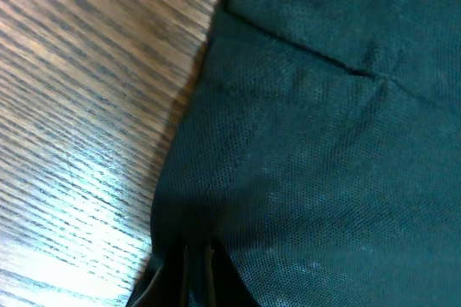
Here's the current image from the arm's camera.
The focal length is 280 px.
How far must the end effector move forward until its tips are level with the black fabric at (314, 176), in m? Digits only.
0.008
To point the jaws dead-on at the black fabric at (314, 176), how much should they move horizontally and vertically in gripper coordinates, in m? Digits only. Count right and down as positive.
0.040, -0.026
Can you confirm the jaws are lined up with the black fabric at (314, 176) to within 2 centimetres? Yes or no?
No.
